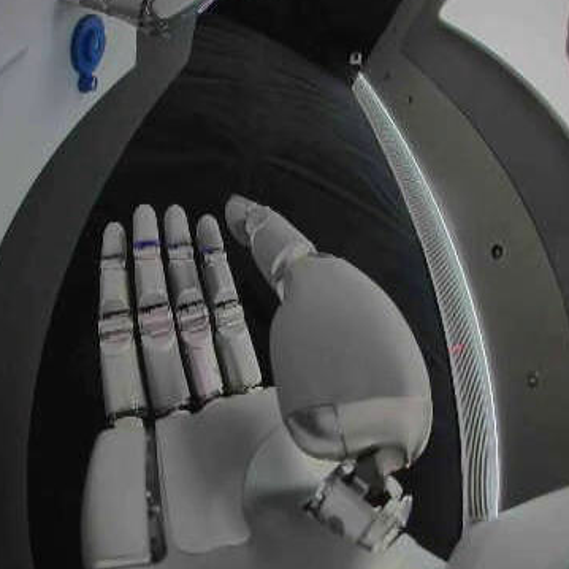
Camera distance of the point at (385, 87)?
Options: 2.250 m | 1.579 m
2.250 m
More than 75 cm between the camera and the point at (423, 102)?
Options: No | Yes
Yes
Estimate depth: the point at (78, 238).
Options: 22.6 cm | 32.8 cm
22.6 cm
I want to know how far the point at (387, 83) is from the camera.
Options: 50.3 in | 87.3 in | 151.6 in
87.3 in
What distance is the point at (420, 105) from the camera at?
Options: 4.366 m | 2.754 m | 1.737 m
1.737 m
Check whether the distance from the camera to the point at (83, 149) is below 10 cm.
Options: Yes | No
No
